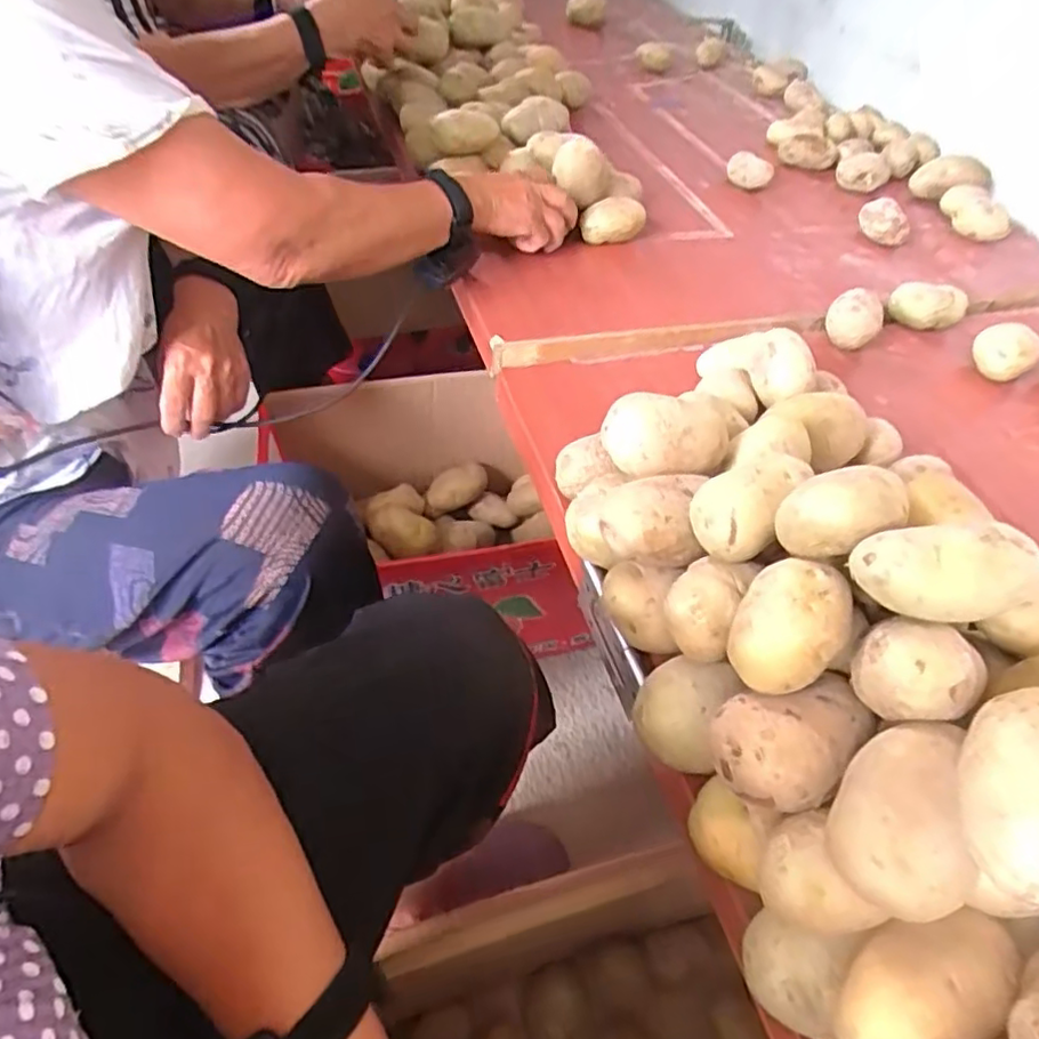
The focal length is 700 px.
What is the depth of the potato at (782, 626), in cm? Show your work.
Opposite edges: (790, 557), (790, 693)
Actual span ≈ 6.7 cm
Span in the image = 693 - 557 = 136 px
Distance from the camera = focal length · actual span / span in the image = 700 · 6.7 / 136 = 34.5 cm
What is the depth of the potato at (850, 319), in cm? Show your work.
Opposite edges: (854, 288), (854, 350)
Actual span ≈ 6.2 cm
Span in the image = 350 - 288 = 62 px
Distance from the camera = focal length · actual span / span in the image = 700 · 6.2 / 62 = 70.0 cm
